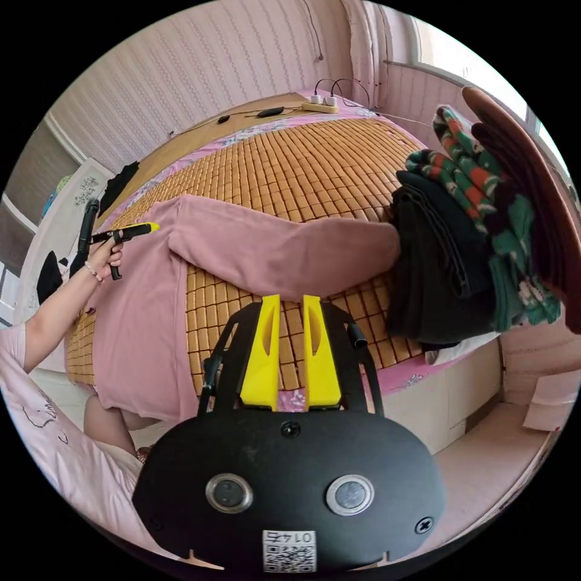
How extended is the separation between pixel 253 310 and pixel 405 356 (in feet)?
0.719

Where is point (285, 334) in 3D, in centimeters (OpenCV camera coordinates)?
(-0.9, 5.5, 24.2)

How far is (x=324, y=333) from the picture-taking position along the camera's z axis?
0.281 feet

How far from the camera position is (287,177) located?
0.338 metres

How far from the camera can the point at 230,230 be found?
0.977 feet

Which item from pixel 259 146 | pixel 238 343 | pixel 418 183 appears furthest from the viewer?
pixel 259 146

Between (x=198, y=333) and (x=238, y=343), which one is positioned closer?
(x=238, y=343)

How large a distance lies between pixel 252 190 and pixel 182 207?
0.636 feet

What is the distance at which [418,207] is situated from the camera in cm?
16.9

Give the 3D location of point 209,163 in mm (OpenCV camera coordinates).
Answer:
(-298, -482, 457)

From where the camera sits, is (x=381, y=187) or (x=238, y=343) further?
(x=381, y=187)

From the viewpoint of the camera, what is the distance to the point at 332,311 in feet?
0.327

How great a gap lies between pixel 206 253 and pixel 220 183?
0.847 feet

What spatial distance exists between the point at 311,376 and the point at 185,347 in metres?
0.293

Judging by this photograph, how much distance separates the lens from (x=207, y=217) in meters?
0.320

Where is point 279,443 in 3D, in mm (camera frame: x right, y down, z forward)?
(-4, 44, 40)

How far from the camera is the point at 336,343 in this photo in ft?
0.263

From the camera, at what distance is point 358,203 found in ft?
0.904

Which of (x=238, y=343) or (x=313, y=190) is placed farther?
(x=313, y=190)

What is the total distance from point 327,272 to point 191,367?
0.288 meters

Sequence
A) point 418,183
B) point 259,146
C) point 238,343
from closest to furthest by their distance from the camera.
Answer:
point 238,343 → point 418,183 → point 259,146

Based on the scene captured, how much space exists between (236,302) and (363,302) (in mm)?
200

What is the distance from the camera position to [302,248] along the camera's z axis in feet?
0.844
